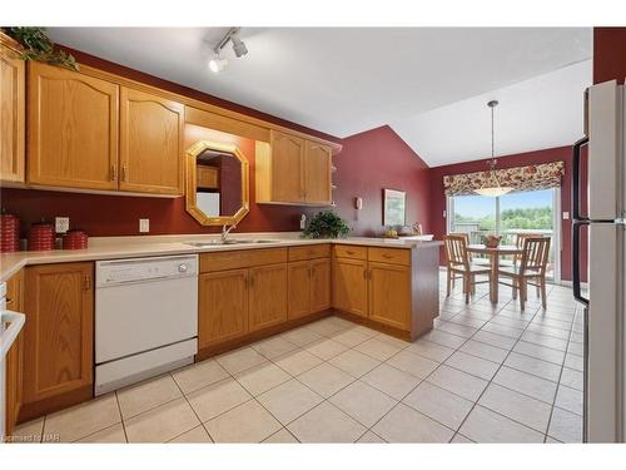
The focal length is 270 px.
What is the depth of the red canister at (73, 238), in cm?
185.6
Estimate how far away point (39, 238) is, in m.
1.725
